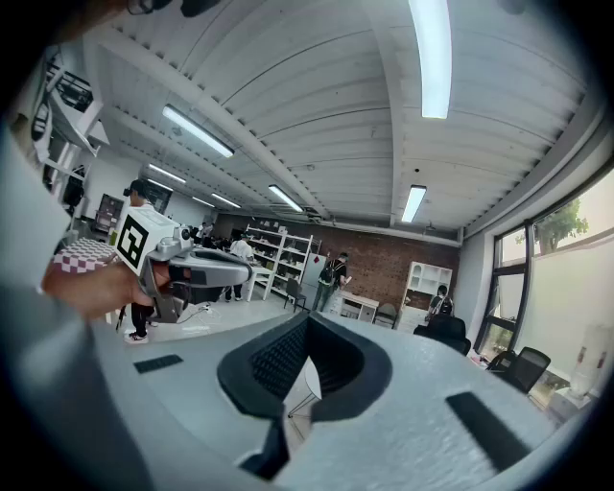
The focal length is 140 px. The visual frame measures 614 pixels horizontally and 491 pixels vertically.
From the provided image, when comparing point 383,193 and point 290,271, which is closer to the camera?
point 383,193

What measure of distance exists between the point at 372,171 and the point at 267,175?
224.1 centimetres

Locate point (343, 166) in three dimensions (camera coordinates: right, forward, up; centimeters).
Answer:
(54.1, 214.3, 117.9)

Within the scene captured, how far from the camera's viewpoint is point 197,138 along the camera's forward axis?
2.021 m

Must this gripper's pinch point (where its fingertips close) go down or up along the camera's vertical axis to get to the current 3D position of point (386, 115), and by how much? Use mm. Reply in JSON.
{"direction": "up", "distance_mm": 1301}

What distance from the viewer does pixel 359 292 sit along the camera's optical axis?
366.8 centimetres

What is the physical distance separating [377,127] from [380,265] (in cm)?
321.5

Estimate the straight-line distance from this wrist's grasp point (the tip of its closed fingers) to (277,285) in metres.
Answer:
4.718

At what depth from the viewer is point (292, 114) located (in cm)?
139.4

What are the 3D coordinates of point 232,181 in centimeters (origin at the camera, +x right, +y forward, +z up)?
(-224.8, 374.0, 168.8)

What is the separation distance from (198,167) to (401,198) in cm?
513.8

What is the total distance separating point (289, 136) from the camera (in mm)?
1779

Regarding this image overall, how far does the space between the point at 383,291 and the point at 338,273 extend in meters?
1.417

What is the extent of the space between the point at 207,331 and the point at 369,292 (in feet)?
11.835

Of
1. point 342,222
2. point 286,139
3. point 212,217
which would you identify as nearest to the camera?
point 286,139

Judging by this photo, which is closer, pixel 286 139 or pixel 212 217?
pixel 286 139

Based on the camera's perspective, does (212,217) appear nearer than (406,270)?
No

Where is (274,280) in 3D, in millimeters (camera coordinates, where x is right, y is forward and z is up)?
(-1161, 4587, -1342)

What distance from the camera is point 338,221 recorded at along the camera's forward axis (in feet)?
15.211

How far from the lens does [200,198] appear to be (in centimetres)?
500.8

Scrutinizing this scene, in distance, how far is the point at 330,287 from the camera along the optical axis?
320.7 cm

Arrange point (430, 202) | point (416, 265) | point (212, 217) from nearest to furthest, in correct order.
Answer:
point (430, 202), point (416, 265), point (212, 217)

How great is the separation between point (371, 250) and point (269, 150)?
11.182ft

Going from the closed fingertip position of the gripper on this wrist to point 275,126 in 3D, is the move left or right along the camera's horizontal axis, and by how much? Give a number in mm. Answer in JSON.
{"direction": "left", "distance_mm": 453}

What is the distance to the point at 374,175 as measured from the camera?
2.113m

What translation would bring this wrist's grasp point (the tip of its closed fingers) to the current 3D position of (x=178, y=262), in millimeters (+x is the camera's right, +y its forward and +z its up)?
(-161, 40, 24)

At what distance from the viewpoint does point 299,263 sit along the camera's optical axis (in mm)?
4089
